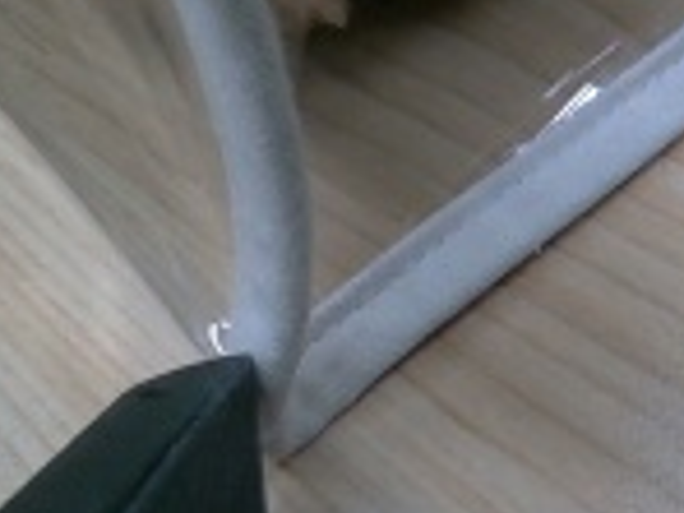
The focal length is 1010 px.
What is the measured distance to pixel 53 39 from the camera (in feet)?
0.51

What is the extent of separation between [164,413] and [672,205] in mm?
72

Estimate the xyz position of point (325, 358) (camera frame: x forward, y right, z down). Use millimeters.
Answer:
(118, -1, 12)

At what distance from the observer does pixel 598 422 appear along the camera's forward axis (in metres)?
0.11

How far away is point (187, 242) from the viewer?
0.13 meters

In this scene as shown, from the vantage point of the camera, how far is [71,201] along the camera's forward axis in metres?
0.14

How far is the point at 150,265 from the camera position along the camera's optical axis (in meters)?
0.13

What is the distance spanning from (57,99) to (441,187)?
0.05 metres

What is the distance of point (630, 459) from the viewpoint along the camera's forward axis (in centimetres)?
10.6

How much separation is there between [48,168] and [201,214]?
22 mm

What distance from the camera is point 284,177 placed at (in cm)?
8.9

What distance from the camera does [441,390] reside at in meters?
0.11

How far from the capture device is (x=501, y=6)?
0.15 metres

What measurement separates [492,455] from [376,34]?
6.6 centimetres

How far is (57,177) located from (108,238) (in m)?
0.01

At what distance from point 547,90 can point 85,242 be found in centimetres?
6.3

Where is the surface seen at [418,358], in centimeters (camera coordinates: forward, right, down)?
(11.7, 0.9, 1.2)

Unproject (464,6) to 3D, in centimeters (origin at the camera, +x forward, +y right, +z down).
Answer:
(14.7, 1.8, -3.6)
